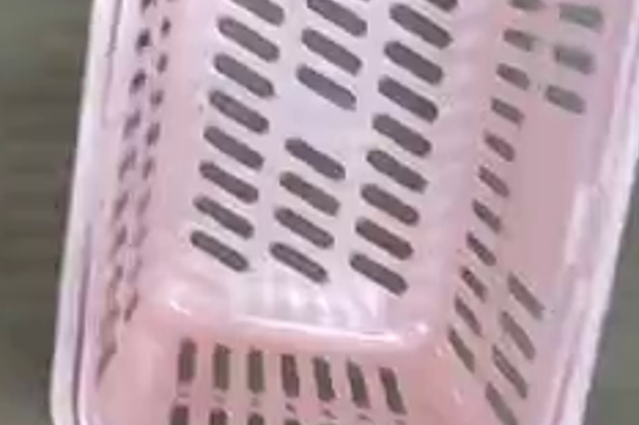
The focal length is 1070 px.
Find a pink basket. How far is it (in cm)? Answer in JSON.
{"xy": [379, 23], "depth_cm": 52.1}
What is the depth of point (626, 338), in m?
0.553
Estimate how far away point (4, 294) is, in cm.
55.4
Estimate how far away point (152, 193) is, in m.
0.528
